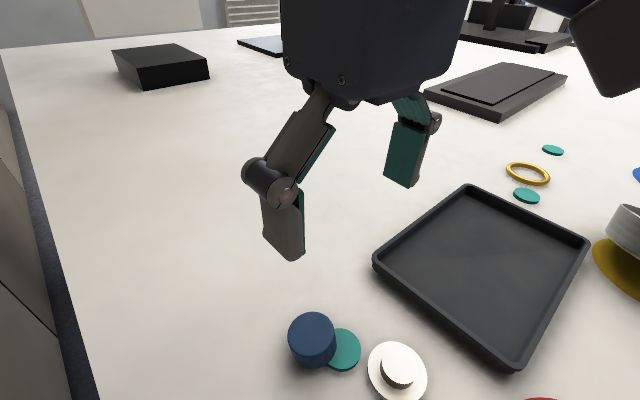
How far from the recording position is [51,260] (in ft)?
3.973

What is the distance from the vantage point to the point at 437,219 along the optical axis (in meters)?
0.364

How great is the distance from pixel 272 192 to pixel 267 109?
21.15 inches

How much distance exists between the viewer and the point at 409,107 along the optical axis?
0.180 m

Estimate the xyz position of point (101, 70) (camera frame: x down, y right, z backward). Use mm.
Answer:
(-340, -574, -787)

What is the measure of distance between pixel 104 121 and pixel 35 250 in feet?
3.471

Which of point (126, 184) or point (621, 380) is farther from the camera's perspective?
point (126, 184)

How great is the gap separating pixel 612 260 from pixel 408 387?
0.931ft

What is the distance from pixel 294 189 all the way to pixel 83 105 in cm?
68.8

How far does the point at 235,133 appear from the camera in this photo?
1.741 feet

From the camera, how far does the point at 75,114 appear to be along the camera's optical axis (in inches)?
22.39

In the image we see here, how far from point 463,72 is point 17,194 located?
1.917 metres

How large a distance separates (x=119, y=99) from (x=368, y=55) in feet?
2.327

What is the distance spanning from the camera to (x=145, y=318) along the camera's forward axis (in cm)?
25.5

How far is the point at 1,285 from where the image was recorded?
30.56 inches

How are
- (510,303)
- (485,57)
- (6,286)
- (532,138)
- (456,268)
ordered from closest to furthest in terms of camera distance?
(510,303) → (456,268) → (532,138) → (6,286) → (485,57)

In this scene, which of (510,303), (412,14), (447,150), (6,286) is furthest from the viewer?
(6,286)

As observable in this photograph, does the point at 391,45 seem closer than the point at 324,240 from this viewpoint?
Yes

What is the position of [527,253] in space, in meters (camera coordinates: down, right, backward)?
(0.058, 0.226, -0.325)

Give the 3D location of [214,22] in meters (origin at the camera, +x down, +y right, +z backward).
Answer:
(-1.714, -1.019, -2.889)

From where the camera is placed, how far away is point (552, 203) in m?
0.403

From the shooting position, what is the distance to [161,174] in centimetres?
42.3
